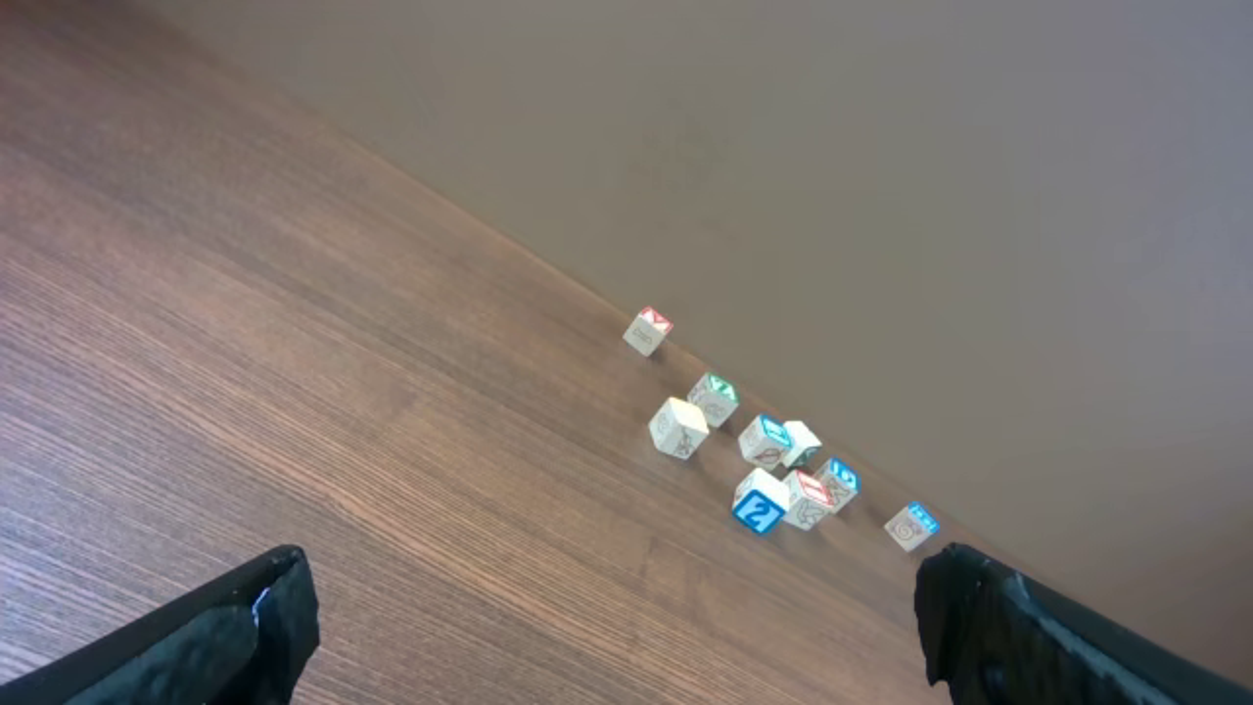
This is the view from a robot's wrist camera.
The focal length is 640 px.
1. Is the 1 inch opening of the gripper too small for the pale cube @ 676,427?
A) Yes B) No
A
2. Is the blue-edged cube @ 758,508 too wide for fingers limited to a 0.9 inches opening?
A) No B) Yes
B
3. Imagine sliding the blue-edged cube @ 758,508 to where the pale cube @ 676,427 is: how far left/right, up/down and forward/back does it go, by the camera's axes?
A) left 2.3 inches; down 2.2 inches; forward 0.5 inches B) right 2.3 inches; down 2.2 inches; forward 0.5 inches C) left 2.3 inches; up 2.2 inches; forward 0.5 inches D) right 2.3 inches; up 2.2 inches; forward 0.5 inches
C
